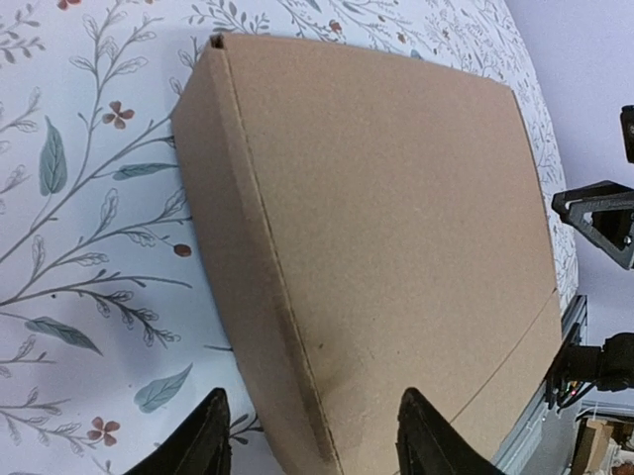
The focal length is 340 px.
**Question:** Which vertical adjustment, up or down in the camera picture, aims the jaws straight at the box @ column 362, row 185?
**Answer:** Direction: up.

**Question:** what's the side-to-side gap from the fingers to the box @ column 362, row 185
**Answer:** About 1.7 cm to the right, I think.

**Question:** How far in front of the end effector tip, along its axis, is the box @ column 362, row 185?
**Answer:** 5.5 cm ahead.

